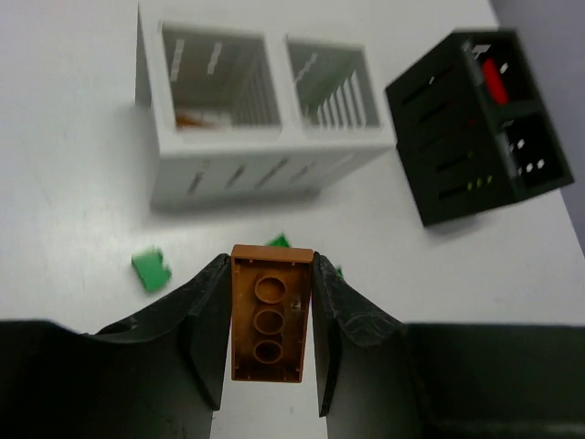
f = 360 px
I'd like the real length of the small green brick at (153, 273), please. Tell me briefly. Approximately 0.032 metres.
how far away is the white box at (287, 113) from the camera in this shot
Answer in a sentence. Its depth is about 0.260 metres.
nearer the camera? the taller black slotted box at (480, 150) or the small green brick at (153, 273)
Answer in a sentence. The small green brick is the nearer one.
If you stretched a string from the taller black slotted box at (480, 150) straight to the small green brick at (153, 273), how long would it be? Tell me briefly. 0.341 metres
